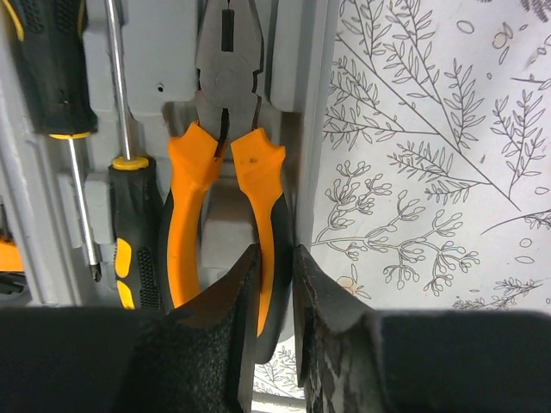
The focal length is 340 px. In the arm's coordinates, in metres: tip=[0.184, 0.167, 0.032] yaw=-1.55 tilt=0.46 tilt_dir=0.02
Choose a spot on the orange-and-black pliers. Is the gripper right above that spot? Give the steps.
Orange-and-black pliers: at (230, 49)
Spot straight below the gripper: (277, 252)
Error right in the picture ≈ -0.016 m
Error up in the picture ≈ 0.082 m
Picture right, in the arm's axes = (cos(yaw), sin(yaw)) = (cos(-1.55), sin(-1.55)) = (0.021, -1.000)
Picture up, in the arm's axes = (-sin(yaw), cos(yaw)) = (1.000, 0.021)
Move = error right * picture right + error up * picture up = -0.016 * (0.021, -1.000) + 0.082 * (1.000, 0.021) = (0.082, 0.018) m
Goal = tip + move = (0.184, 0.167) + (0.082, 0.018) = (0.266, 0.185) m
Length of the move = sqrt(0.082^2 + 0.018^2) = 0.084 m
Lined up (within 0.02 m)? 0.084 >= 0.02, so no
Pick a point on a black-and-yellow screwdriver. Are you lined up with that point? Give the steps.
Black-and-yellow screwdriver: at (139, 204)
Spot straight below the gripper: (277, 252)
Error right in the picture ≈ -0.059 m
Error up in the picture ≈ 0.022 m
Picture right, in the arm's axes = (cos(yaw), sin(yaw)) = (cos(-1.55), sin(-1.55)) = (0.021, -1.000)
Picture up, in the arm's axes = (-sin(yaw), cos(yaw)) = (1.000, 0.021)
Move = error right * picture right + error up * picture up = -0.059 * (0.021, -1.000) + 0.022 * (1.000, 0.021) = (0.021, 0.059) m
Goal = tip + move = (0.184, 0.167) + (0.021, 0.059) = (0.205, 0.226) m
Length of the move = sqrt(0.021^2 + 0.059^2) = 0.063 m
Lined up (within 0.02 m)? 0.063 >= 0.02, so no
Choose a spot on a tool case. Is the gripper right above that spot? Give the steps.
Tool case: at (159, 29)
Spot straight below the gripper: (277, 252)
Error right in the picture ≈ -0.041 m
Error up in the picture ≈ 0.089 m
Picture right, in the arm's axes = (cos(yaw), sin(yaw)) = (cos(-1.55), sin(-1.55)) = (0.021, -1.000)
Picture up, in the arm's axes = (-sin(yaw), cos(yaw)) = (1.000, 0.021)
Move = error right * picture right + error up * picture up = -0.041 * (0.021, -1.000) + 0.089 * (1.000, 0.021) = (0.088, 0.043) m
Goal = tip + move = (0.184, 0.167) + (0.088, 0.043) = (0.272, 0.210) m
Length of the move = sqrt(0.088^2 + 0.043^2) = 0.098 m
Lined up (within 0.02 m)? 0.098 >= 0.02, so no
